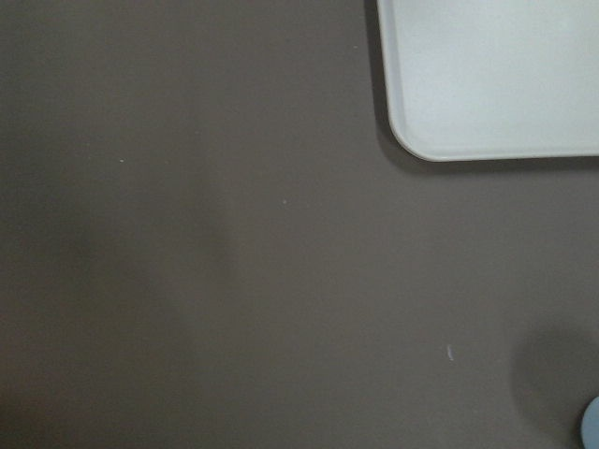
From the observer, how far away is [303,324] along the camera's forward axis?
29.4cm

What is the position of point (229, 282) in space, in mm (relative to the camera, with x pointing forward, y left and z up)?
(295, 47, -37)

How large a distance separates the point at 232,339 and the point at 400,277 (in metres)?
0.122

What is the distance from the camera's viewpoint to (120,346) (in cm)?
28.4

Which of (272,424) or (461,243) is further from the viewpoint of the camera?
(461,243)

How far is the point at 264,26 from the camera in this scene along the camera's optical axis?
0.320 metres

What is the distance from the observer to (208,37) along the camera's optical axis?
1.035 feet

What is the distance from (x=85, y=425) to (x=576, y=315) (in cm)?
34.0

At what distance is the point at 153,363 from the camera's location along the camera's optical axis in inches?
11.21

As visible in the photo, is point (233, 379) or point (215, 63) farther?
point (215, 63)

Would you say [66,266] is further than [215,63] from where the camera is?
No

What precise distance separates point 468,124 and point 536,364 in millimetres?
176

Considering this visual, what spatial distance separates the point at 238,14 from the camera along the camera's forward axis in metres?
0.319

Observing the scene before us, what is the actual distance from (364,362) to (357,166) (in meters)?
0.136

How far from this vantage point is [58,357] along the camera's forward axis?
0.281m

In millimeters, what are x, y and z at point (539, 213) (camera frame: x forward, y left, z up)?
(316, -174, 10)

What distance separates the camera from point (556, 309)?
308 millimetres

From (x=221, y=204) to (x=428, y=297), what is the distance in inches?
6.19

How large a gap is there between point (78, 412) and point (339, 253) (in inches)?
7.80

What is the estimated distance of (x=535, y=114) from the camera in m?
0.324

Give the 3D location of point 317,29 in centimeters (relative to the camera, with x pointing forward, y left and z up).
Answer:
(32.2, -1.3, 14.7)
